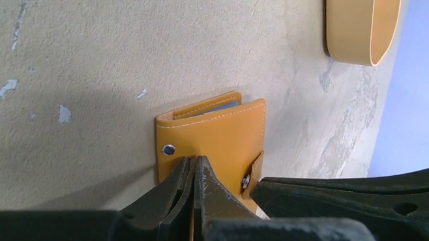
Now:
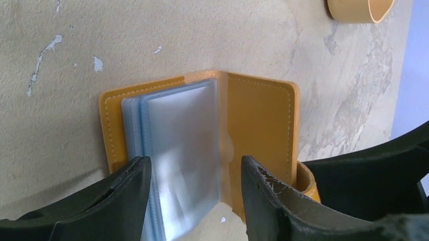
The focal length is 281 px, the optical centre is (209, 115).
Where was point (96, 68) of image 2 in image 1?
[62, 119]
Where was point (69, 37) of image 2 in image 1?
[27, 82]
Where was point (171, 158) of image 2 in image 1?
hidden
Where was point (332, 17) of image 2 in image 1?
[329, 55]
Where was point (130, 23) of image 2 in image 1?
[110, 64]
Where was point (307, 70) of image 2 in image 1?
[300, 109]
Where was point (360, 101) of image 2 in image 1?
[346, 136]
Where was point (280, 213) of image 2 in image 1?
on the gripper
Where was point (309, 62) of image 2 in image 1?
[303, 100]
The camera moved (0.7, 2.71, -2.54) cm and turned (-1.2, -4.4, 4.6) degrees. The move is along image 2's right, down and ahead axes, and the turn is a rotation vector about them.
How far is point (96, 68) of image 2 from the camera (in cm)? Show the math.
In image 1: (62, 119)
Lens distortion: small
Corrected for the turn = (62, 119) rotated by (1.2, 4.4, -4.6) degrees = (89, 124)
Parallax in y = 124 - 68 = 56 px
Pixels from centre = 124 - 115 = 9 px
Depth = (focal length * move down - pixels from centre * move ahead) / parallax = (281 * 2.71 - 9 * (-2.54)) / 56 = (761.51 - (-22.86)) / 56 = 784.37 / 56 = 14.0 cm
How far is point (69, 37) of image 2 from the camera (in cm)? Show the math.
In image 1: (27, 82)
Lens distortion: small
Corrected for the turn = (27, 82) rotated by (1.2, 4.4, -4.6) degrees = (54, 91)
Parallax in y = 91 - 37 = 54 px
Pixels from centre = 91 - 115 = -24 px
Depth = (focal length * move down - pixels from centre * move ahead) / parallax = (281 * 2.71 - (-24) * (-2.54)) / 54 = (761.51 - 60.96) / 54 = 700.55 / 54 = 13.0 cm
